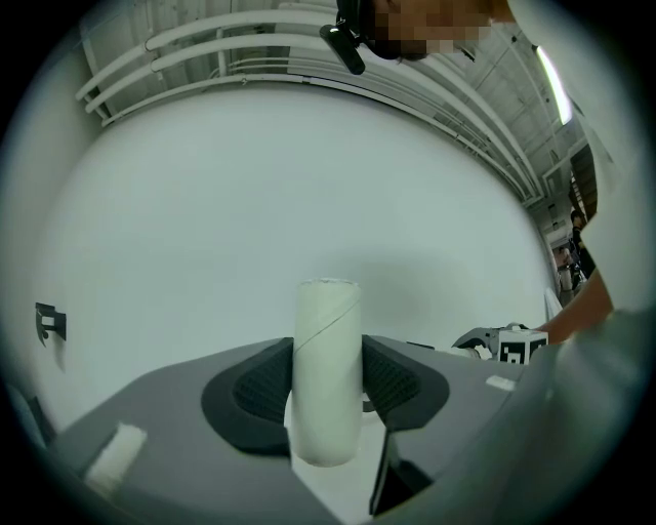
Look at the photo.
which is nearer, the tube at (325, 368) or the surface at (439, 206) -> the tube at (325, 368)
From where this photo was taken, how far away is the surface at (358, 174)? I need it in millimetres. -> around 472 mm
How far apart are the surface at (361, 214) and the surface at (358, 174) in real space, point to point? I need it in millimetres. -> around 170 mm
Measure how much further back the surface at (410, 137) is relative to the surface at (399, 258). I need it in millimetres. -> around 342 mm
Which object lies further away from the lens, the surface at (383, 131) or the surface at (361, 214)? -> the surface at (383, 131)
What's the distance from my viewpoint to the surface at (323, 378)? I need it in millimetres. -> around 89 mm
